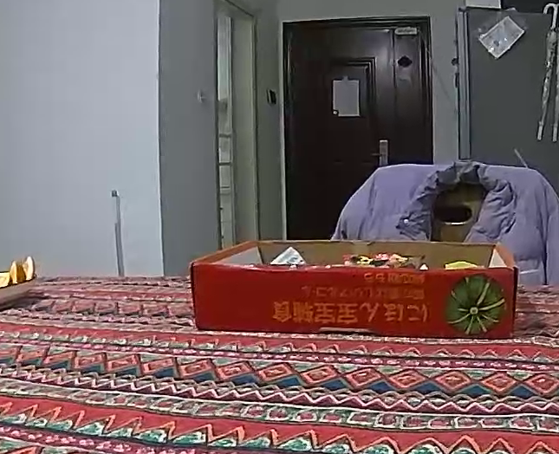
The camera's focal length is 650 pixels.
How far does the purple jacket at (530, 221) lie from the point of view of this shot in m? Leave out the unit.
1.40

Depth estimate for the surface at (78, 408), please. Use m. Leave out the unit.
0.44

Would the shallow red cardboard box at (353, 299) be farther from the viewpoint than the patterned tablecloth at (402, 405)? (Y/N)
Y.

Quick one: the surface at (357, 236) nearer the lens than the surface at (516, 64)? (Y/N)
Y.

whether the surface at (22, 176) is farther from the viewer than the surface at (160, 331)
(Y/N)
Y.

